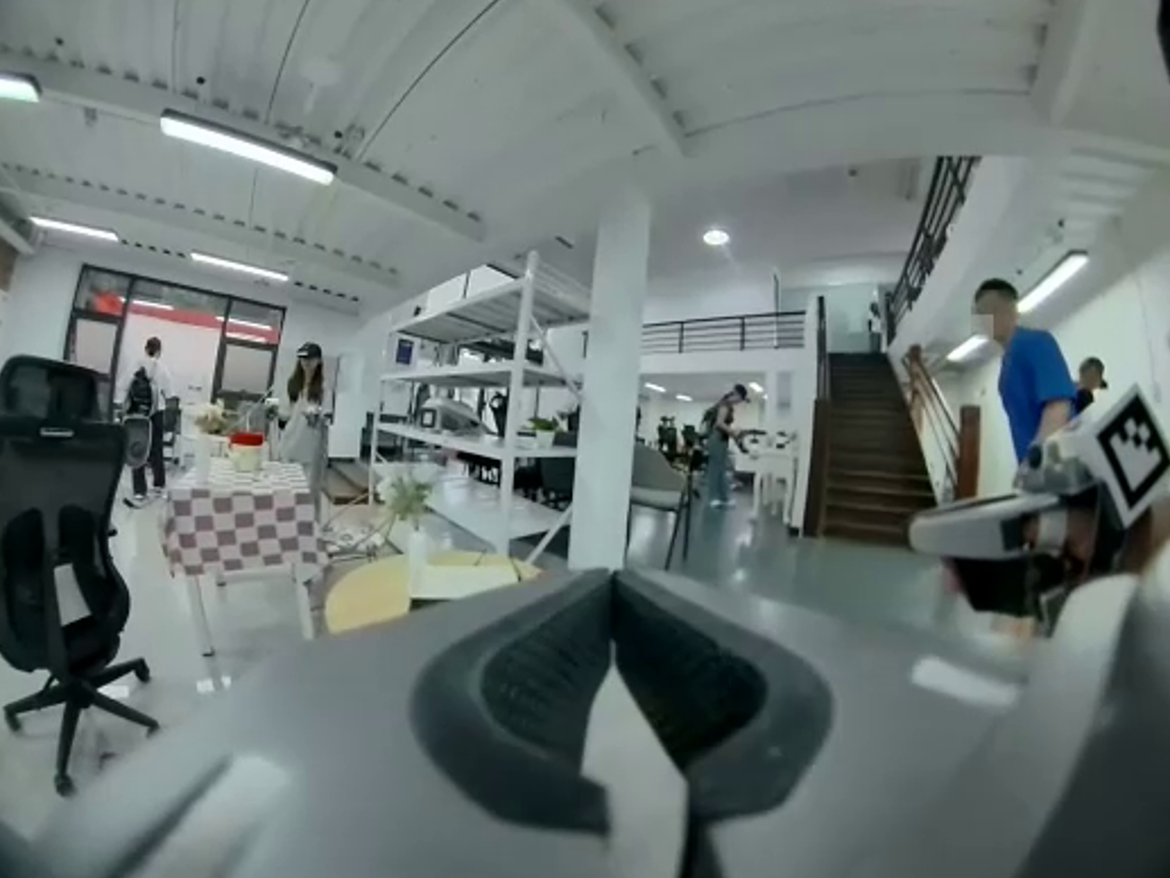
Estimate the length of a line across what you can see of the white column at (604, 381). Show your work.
Actual size ≈ 30.5 cm
Opposite edges: (585, 380), (639, 385)
Size in the image = sqrt((639 - 585)^2 + (385 - 380)^2) = 54 px
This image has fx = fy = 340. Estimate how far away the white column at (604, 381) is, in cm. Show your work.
Depth = focal length * actual size / size in the image = 340 * 30.5 / 54 = 192.0 cm
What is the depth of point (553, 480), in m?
2.239
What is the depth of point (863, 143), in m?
1.199
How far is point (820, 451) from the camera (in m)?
2.815
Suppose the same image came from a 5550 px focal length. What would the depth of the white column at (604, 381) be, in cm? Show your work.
Depth = focal length * actual size / size in the image = 5550 * 30.5 / 54 = 3134.7 cm
